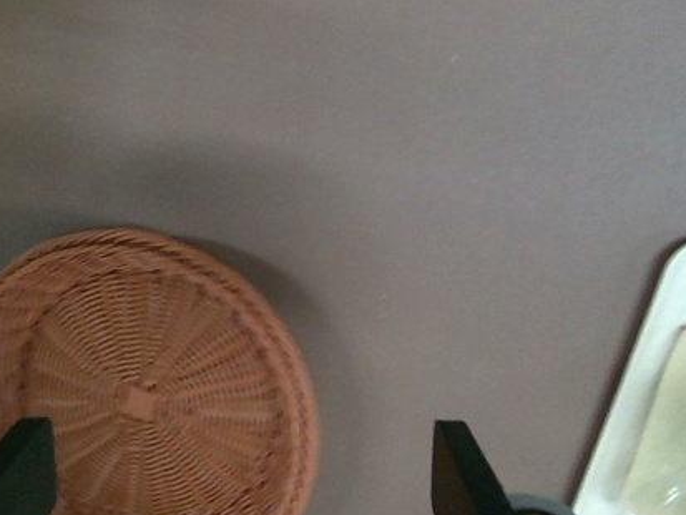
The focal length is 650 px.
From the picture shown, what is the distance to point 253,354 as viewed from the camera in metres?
0.497

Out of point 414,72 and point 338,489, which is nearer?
point 414,72

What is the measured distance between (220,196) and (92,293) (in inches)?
5.09

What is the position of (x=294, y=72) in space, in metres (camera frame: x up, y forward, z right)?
(0.138, 0.471, -0.036)

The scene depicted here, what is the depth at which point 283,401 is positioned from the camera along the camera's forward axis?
1.635 ft

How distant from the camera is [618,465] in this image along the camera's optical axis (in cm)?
50.0

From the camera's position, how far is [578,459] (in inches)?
19.96

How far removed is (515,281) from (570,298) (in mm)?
41

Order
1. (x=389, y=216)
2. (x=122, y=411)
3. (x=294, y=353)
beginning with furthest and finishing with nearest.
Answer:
1. (x=122, y=411)
2. (x=389, y=216)
3. (x=294, y=353)

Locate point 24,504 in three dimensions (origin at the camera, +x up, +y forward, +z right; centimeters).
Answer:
(-5.0, 12.9, -6.5)

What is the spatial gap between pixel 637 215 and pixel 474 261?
117 millimetres

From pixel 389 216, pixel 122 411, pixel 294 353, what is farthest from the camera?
pixel 122 411

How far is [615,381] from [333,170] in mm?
259

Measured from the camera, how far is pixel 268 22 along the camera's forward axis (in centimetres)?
46.6

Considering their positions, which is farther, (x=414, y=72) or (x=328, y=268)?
(x=328, y=268)

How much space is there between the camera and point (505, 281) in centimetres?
48.7

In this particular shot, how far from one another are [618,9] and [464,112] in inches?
4.83

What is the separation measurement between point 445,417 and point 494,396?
4.0 centimetres

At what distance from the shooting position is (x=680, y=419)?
49.0 centimetres

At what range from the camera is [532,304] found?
0.488 metres

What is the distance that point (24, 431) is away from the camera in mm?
133

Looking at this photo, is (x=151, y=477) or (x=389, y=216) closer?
(x=389, y=216)

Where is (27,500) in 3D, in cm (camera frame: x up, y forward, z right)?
(-5.0, 13.0, -6.4)
